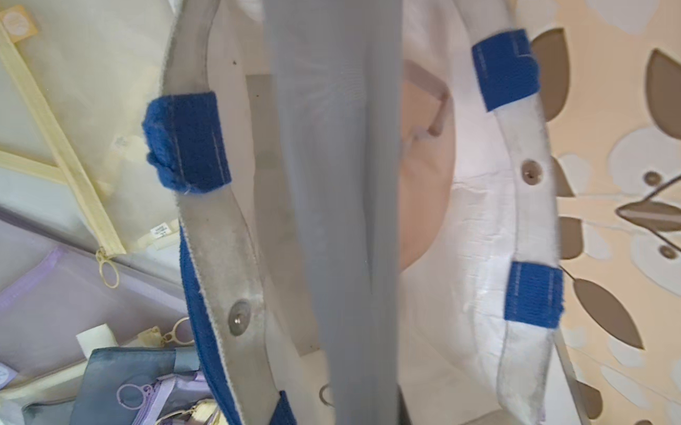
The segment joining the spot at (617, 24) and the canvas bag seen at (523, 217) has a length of 22.0 cm.
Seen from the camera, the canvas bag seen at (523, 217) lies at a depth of 22.9 cm.
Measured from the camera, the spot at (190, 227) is 14.8 cm away.
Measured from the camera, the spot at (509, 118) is 21.0 cm away.
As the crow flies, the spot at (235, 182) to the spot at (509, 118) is 16.5 cm.
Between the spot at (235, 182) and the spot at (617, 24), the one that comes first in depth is the spot at (235, 182).
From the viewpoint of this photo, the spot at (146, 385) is 33.3 cm away.
